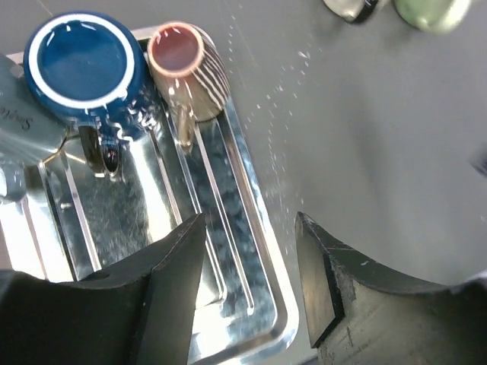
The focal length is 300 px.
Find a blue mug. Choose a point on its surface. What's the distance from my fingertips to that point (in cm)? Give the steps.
Where the fingertips would meet: pixel (249, 221), depth ≈ 14.9 cm
Blue mug: pixel (87, 71), depth ≈ 21.2 cm
Ahead = object depth - fingertip depth = 21.2 - 14.9 = 6.3 cm
Right of the fingertips ≈ -11.6 cm
Down from the fingertips ≈ -9.9 cm
Total distance = sqrt(ahead^2 + right^2 + down^2) = sqrt(6.3^2 + (-11.6)^2 + (-9.9)^2) = 16.5 cm
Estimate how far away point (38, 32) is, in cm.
20.6
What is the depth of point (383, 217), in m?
0.337
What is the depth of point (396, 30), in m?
0.358
